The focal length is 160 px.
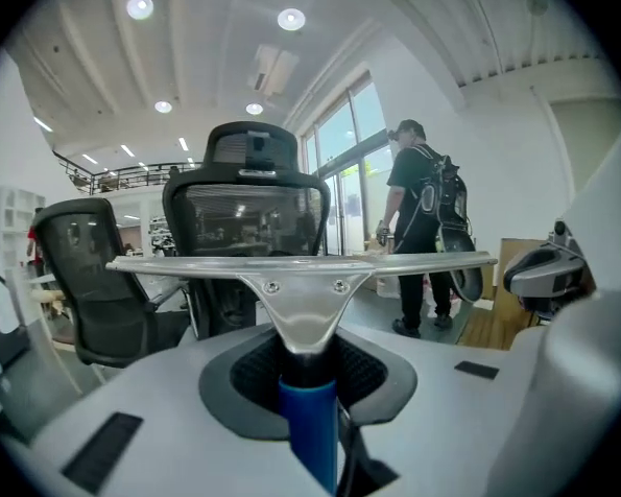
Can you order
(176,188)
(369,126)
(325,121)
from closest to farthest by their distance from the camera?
(176,188) < (369,126) < (325,121)

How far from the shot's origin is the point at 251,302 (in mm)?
440

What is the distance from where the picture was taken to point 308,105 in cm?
370.9

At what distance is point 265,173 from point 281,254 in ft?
0.849

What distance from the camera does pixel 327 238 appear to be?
15.143 feet

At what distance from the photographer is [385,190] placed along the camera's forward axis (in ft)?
9.198

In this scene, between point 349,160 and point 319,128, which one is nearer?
point 349,160

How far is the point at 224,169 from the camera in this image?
338 mm

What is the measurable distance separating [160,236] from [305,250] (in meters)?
5.294

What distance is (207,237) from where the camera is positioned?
39.3cm

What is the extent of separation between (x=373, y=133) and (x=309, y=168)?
2.639 metres

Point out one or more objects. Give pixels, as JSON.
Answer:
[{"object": "blue handle", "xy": [310, 434]}, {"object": "backpack", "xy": [449, 198]}, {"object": "blade", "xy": [304, 267]}]

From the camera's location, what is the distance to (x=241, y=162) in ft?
1.200

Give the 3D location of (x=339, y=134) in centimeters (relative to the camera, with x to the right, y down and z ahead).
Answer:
(79.1, -298.0, 353.7)

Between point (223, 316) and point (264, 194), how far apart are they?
0.416 m

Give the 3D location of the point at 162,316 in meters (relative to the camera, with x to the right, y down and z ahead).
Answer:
(-0.791, 0.377, 0.612)

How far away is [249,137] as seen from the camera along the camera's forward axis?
342 millimetres
